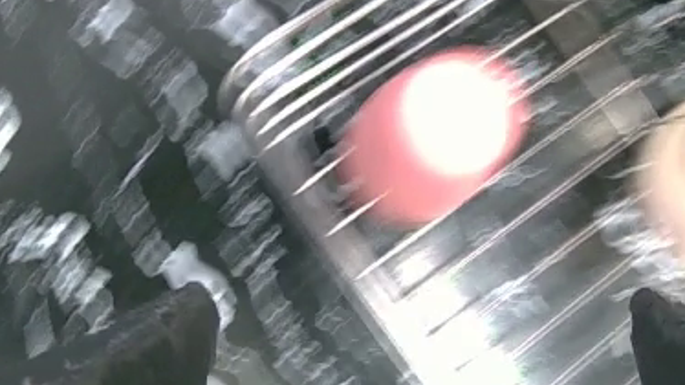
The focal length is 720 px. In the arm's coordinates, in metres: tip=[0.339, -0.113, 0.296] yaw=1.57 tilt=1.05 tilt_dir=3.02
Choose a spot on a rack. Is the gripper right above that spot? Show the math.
Rack: pixel (453, 308)
Spot straight below the gripper: (323, 317)
Error right in the picture ≈ 0.079 m
Error up in the picture ≈ 0.007 m
Picture right, in the arm's axes = (cos(yaw), sin(yaw)) = (cos(1.57), sin(1.57)) = (0.001, 1.000)
Picture up, in the arm's axes = (-sin(yaw), cos(yaw)) = (-1.000, 0.001)
Move = error right × picture right + error up × picture up = 0.079 × (0.001, 1.000) + 0.007 × (-1.000, 0.001) = (-0.007, 0.079) m
Goal = tip + move = (0.339, -0.113) + (-0.007, 0.079) = (0.332, -0.034) m
Distance to move = √((-0.007)² + 0.079²) = 0.079 m
Lined up (within 0.02 m)? 0.079 ≥ 0.02, so no
